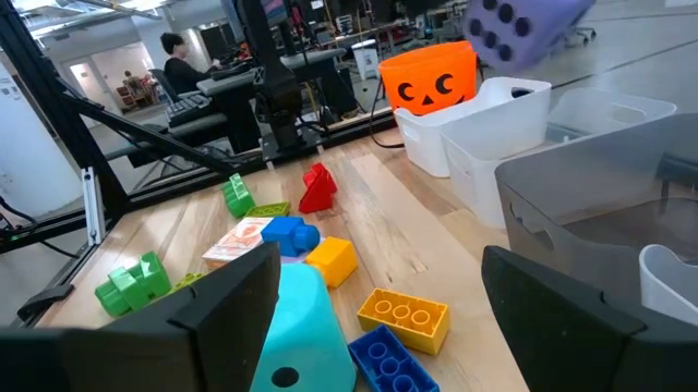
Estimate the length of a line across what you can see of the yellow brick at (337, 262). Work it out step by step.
Actual size ≈ 4.3 cm
Opposite edges: (320, 244), (349, 275)
Size in the image = √((349 - 320)² + (275 - 244)²) = 42 px
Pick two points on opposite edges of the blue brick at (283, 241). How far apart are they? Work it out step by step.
Actual size ≈ 4.3 cm
Opposite edges: (283, 217), (283, 255)
Size in the image = 255 - 217 = 38 px
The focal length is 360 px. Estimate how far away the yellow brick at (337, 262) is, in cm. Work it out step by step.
Depth = focal length · actual size / size in the image = 360 · 4.3 / 42 = 36.9 cm
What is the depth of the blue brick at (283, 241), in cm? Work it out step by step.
Depth = focal length · actual size / size in the image = 360 · 4.3 / 38 = 40.7 cm
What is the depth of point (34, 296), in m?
0.453
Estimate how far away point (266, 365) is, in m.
0.198
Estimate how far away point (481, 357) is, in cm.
24.8
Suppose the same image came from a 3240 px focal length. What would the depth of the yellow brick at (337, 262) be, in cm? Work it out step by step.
Depth = focal length · actual size / size in the image = 3240 · 4.3 / 42 = 331.7 cm
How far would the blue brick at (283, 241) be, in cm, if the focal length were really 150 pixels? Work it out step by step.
Depth = focal length · actual size / size in the image = 150 · 4.3 / 38 = 17.0 cm
